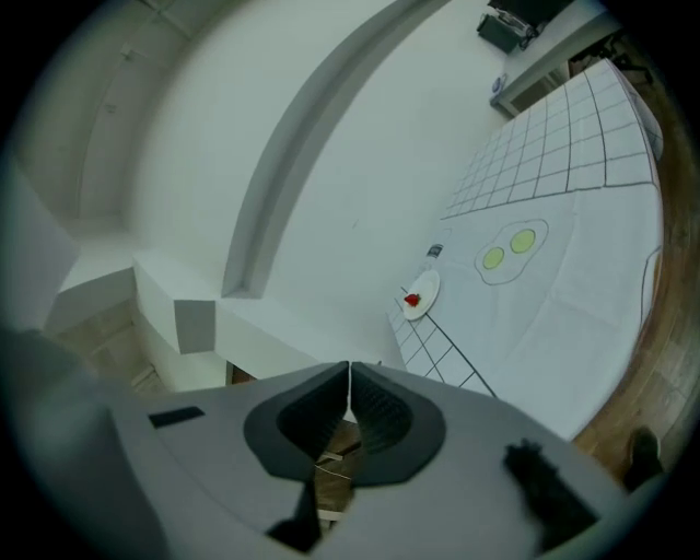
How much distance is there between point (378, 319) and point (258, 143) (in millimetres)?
916

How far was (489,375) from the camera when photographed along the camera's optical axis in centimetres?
15.8

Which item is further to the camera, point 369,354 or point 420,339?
point 369,354

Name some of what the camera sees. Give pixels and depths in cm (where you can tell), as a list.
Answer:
- table [580, 295]
- discs [525, 240]
- plate [424, 293]: 45.1 cm

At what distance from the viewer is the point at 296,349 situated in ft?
2.261

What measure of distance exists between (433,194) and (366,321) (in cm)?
62.9

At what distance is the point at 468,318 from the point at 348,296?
549 mm

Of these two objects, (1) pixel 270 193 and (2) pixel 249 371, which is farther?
(2) pixel 249 371

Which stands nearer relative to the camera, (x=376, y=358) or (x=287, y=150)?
(x=287, y=150)

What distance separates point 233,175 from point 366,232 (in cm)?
61.0

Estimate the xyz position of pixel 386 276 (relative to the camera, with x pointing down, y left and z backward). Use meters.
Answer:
(-0.025, -0.152, -0.699)

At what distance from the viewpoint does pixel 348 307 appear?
77.0 centimetres

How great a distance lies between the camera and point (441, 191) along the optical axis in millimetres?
563

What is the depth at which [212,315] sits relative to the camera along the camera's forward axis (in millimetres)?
667

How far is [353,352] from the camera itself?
82.9cm

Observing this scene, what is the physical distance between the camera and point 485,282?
24.4cm

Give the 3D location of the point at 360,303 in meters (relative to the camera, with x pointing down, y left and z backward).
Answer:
(0.100, -0.042, -0.755)

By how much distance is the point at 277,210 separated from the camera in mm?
670
